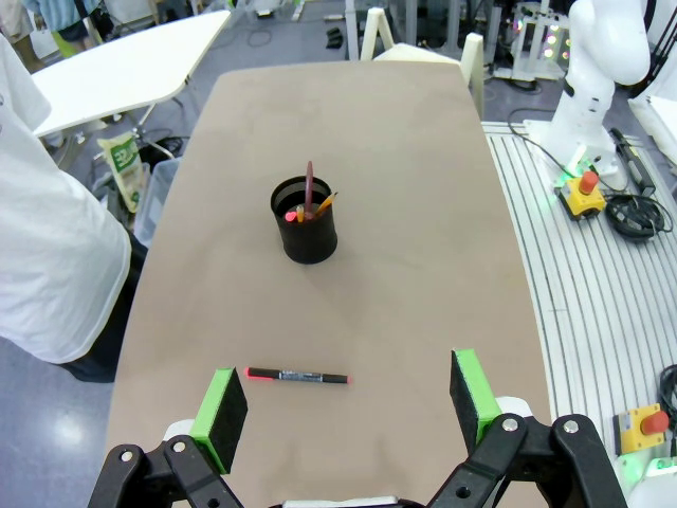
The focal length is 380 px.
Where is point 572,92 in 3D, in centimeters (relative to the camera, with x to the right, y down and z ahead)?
(49.2, -36.5, 66.1)

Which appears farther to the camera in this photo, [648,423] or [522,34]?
[522,34]

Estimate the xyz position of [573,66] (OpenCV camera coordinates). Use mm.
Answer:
(488, -416, 631)

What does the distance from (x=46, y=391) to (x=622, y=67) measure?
93.69 inches

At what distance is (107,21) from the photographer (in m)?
2.351

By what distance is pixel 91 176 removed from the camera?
6.805 ft

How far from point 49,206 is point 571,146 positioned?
1065 mm

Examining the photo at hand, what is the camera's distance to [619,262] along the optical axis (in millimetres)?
672

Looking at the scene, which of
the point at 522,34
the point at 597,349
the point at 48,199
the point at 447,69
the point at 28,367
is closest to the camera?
the point at 48,199

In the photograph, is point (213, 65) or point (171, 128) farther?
point (213, 65)

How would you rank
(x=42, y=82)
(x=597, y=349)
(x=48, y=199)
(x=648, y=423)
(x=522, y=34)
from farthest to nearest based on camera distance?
1. (x=522, y=34)
2. (x=42, y=82)
3. (x=597, y=349)
4. (x=48, y=199)
5. (x=648, y=423)

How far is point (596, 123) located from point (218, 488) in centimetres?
91.8

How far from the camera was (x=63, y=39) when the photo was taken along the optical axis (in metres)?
1.862

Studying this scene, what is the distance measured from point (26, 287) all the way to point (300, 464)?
20.69 inches

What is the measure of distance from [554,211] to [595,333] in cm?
28.9

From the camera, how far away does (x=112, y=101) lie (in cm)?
89.1

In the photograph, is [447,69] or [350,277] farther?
[447,69]

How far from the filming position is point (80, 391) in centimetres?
139.7

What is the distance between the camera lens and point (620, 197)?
2.404ft

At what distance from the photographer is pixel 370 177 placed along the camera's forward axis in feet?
2.118

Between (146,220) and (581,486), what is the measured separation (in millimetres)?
1921

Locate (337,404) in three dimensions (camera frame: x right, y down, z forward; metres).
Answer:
(-0.006, 0.175, 0.453)

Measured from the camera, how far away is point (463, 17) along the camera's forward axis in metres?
2.323
